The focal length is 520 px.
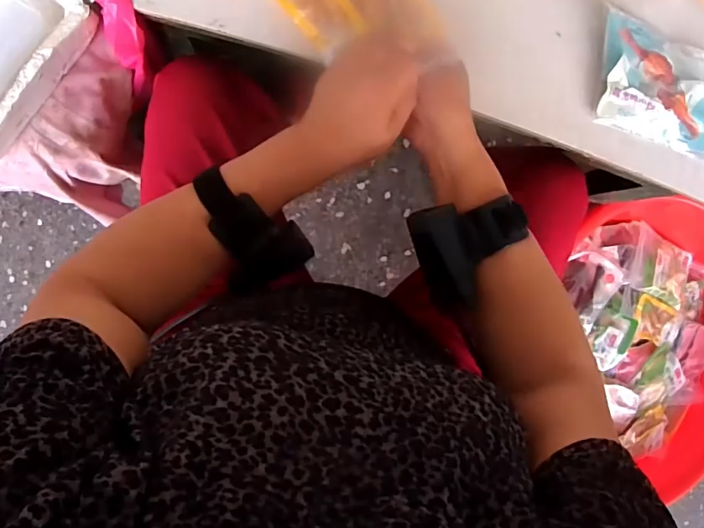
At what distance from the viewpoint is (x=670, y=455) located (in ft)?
2.930

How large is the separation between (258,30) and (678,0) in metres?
0.507

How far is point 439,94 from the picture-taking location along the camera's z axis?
0.381 metres

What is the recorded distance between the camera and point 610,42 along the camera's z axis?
454mm

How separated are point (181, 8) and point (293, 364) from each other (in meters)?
0.362

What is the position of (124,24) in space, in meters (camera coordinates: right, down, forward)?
(-0.222, -0.224, 0.422)

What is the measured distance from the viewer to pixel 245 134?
537 millimetres

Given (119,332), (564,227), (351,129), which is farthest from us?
(564,227)

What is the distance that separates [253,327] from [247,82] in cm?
37.2

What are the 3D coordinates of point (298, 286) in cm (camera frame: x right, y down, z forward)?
(-4.8, 2.1, 46.7)

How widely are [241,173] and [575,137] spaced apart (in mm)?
333

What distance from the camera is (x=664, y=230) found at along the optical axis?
0.934 metres

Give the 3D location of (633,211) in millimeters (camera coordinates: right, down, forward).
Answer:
(539, -81, 875)

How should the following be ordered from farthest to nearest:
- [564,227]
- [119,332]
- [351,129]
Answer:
[564,227] → [351,129] → [119,332]

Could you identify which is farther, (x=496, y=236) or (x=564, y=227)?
(x=564, y=227)

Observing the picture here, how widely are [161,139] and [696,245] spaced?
108.1 cm

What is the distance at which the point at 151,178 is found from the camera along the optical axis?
1.570 feet

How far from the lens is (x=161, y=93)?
46.7cm

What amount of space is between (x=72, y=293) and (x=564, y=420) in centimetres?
32.5

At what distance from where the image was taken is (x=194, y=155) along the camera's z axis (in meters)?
0.469

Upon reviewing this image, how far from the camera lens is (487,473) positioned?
9.01 inches

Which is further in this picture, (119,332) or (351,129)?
(351,129)
